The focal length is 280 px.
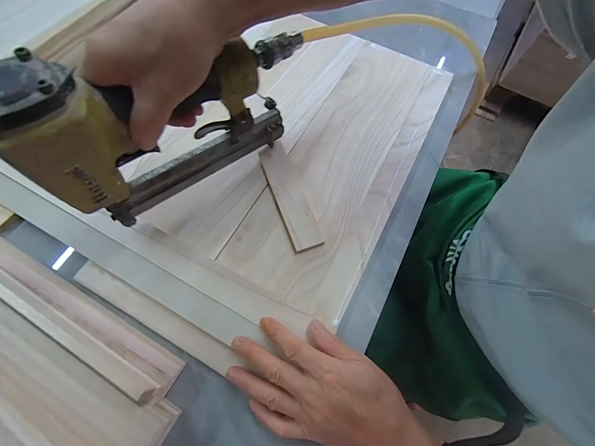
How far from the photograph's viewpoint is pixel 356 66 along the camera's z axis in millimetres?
451

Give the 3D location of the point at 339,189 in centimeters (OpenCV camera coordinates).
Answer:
(5.4, -4.3, 36.4)

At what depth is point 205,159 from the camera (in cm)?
31.0

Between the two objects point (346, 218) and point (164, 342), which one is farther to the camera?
point (346, 218)

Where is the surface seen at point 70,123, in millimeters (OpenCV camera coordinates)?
(-141, -62, 178)

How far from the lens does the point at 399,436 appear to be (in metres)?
0.219

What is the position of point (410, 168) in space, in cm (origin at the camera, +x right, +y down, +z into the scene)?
(15.2, -7.3, 38.4)

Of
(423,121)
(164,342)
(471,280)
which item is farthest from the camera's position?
(423,121)

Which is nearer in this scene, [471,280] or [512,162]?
[471,280]

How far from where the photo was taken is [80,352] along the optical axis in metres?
0.254

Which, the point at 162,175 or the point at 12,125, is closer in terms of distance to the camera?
the point at 12,125

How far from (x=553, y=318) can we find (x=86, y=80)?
39.1 cm

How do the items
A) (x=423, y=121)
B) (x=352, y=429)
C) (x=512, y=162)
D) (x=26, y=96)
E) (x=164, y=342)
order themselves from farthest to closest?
1. (x=512, y=162)
2. (x=423, y=121)
3. (x=164, y=342)
4. (x=352, y=429)
5. (x=26, y=96)

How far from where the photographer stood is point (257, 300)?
296 millimetres

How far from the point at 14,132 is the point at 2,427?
212 mm

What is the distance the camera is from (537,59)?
3.383ft

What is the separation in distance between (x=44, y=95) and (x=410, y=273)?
41.1 centimetres

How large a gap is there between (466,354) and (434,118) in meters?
0.323

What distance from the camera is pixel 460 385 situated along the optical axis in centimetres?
34.4

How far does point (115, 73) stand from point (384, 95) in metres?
0.356

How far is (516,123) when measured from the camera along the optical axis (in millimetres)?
1272

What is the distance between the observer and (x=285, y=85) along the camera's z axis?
430 millimetres

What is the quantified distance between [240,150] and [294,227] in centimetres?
11.0
